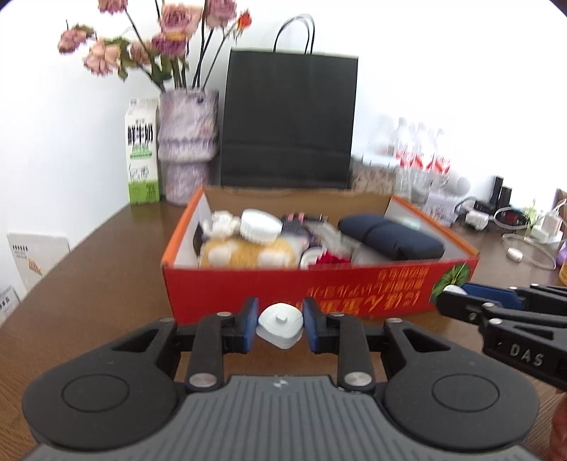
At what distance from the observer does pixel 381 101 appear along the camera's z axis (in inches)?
21.65

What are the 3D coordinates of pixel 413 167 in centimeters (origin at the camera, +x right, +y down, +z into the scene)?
(31.4, -16.7, 56.3)

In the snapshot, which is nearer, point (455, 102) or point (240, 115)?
point (240, 115)

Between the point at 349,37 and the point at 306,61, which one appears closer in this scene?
the point at 306,61

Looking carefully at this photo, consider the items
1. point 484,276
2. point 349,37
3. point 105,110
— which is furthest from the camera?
point 105,110

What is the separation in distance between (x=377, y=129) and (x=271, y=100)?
0.284 m

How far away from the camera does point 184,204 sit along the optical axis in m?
0.525

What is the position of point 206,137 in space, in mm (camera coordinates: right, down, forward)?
(-147, -196, 478)

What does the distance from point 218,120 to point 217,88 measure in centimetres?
9.3

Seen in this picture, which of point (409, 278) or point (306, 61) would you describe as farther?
point (306, 61)

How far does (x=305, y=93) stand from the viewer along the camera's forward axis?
44.8 centimetres

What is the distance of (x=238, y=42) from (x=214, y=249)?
50.9cm

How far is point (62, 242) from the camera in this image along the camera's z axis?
66.5cm

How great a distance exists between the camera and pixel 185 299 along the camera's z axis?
204mm

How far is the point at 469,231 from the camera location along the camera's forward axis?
51.0cm

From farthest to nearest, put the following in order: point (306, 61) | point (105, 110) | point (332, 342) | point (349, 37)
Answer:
point (105, 110), point (349, 37), point (306, 61), point (332, 342)

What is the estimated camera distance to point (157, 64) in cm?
39.8

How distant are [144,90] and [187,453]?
0.696 metres

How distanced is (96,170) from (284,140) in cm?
52.4

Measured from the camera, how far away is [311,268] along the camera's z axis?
0.204 meters

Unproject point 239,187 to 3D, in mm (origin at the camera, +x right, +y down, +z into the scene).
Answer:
(-85, -100, 517)

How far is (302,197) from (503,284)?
1.212 ft

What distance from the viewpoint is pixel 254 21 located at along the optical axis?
1.497ft
